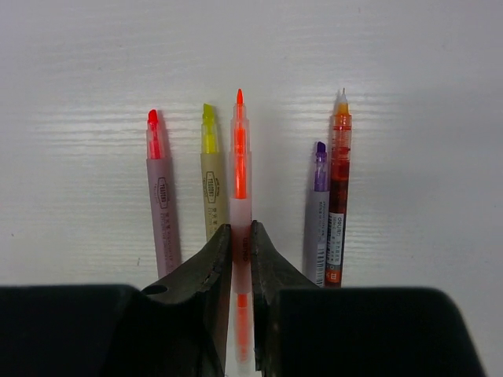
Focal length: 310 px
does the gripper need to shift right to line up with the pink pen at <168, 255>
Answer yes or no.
No.
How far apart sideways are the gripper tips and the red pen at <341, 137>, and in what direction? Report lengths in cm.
right by 5.2
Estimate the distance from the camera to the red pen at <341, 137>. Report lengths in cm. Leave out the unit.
16.3
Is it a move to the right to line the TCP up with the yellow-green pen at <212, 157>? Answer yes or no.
No.
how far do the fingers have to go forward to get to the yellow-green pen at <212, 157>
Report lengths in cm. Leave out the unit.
3.9
